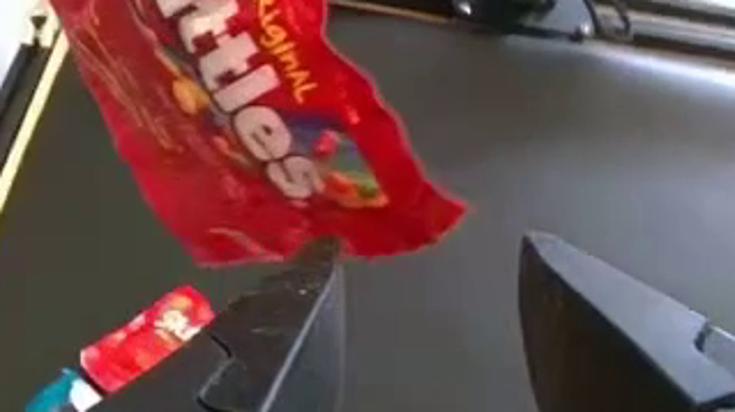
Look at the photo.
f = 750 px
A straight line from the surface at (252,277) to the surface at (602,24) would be 15.8 inches long.
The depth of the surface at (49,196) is 17.8 inches.
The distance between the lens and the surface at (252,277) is 17.6 inches.
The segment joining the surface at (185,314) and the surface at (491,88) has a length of 12.0 inches.
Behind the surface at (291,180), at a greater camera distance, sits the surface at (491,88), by 18.8 inches.
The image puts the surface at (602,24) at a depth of 25.7 inches.
